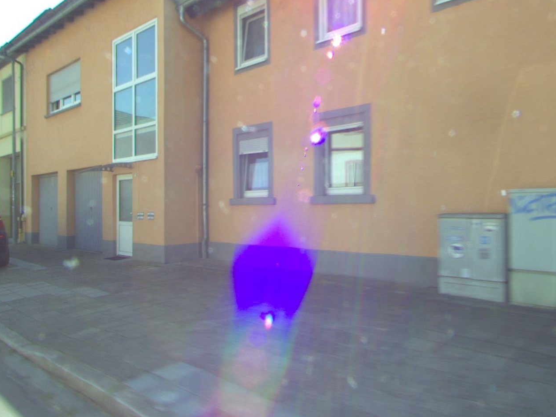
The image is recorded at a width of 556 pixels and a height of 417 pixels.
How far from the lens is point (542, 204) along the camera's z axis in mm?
5236

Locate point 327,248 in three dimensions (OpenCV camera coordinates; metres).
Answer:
(0.92, 0.71, 8.05)

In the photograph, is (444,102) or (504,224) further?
(444,102)

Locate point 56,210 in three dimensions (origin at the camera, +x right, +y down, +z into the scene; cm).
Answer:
(-733, 6, 1458)

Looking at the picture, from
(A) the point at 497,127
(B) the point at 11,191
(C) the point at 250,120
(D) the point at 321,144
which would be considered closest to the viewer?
(A) the point at 497,127

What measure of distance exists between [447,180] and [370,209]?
1423mm

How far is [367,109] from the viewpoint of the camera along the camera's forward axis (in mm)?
7421

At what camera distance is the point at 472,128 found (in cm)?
623

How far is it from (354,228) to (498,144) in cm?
269

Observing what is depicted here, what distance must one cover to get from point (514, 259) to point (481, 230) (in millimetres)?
526

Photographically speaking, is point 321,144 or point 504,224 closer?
point 504,224

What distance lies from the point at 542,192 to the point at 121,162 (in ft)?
30.5

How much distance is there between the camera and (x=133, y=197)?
1066 cm

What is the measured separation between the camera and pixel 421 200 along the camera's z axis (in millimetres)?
6792

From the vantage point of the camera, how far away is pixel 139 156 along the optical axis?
416 inches

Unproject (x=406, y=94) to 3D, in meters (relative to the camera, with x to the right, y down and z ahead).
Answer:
(2.07, -1.77, 6.92)

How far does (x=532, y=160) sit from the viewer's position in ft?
18.8

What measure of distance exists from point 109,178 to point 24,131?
6789mm

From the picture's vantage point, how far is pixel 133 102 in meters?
10.6

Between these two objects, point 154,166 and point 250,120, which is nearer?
point 250,120

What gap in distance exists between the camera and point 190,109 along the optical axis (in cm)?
1024

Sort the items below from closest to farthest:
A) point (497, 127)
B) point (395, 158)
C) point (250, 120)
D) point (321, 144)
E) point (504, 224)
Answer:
point (504, 224) → point (497, 127) → point (395, 158) → point (321, 144) → point (250, 120)

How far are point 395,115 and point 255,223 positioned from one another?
3.76m
